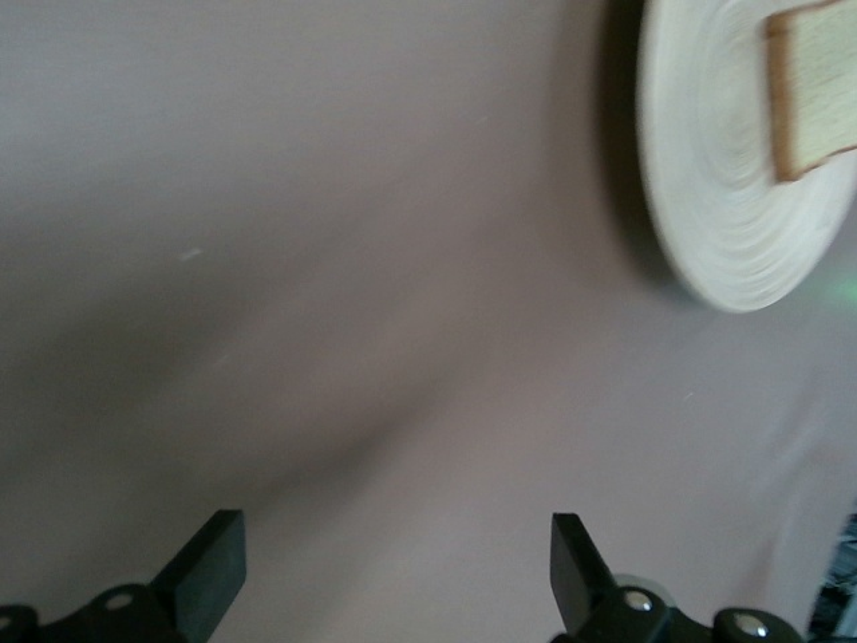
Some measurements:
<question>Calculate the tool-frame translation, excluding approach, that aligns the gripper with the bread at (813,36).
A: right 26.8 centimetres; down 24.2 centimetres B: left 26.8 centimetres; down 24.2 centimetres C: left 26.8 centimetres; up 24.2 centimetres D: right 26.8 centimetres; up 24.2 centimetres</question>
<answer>D</answer>
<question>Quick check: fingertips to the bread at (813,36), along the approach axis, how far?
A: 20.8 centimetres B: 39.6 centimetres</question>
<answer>A</answer>
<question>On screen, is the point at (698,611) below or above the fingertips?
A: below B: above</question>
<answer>A</answer>
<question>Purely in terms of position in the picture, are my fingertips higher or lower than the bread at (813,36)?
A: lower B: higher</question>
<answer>A</answer>
